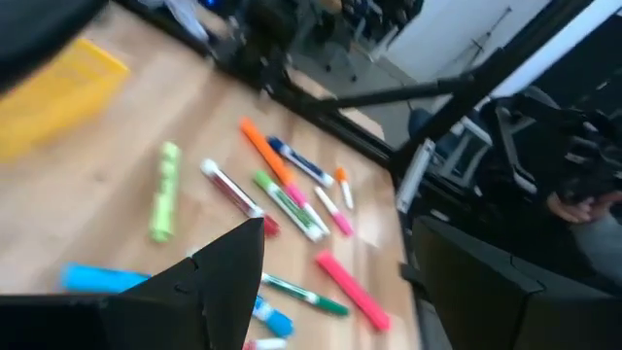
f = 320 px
Do I correct left or right to get aligned with the markers located at (282, 190)? -> In the photo, the markers located at (282, 190) are found to the left of the gripper.
What is the projected distance from the fingertips to the markers located at (282, 190) along the approach direction in m? -> The forward distance from the fingertips along the gripper's pointing direction to the markers located at (282, 190) is 0.315 m.
